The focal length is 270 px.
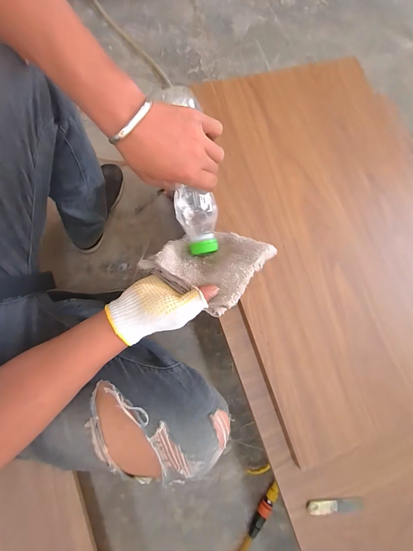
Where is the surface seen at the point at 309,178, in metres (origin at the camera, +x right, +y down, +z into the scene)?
(0.211, -0.198, 0.558)

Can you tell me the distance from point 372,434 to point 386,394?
0.228ft

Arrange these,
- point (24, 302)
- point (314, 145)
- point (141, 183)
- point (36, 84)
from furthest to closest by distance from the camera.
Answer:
point (141, 183)
point (314, 145)
point (24, 302)
point (36, 84)

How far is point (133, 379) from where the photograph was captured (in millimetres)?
369

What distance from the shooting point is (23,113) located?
33.4 centimetres

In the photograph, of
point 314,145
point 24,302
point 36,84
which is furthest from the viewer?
point 314,145

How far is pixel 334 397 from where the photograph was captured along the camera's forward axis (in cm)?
46.8

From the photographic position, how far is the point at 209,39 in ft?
2.858

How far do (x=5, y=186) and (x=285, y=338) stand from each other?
1.587 ft

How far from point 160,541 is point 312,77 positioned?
1.088 meters

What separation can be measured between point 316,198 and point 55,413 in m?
0.564

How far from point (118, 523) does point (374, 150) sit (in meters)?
0.996

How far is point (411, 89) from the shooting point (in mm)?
982

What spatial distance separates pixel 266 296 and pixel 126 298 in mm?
255

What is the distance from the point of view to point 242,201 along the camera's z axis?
53.2cm

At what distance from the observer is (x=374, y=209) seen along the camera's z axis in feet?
1.808

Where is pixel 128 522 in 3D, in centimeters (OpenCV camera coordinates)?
(-17.4, 55.1, 60.8)

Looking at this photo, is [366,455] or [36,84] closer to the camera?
[36,84]

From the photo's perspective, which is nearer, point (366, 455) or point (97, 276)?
point (366, 455)

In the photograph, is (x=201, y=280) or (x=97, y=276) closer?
(x=201, y=280)

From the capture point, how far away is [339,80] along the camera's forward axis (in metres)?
0.619

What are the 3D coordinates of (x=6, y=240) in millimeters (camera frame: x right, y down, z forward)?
(-285, -50, 389)

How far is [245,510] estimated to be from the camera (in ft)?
2.084
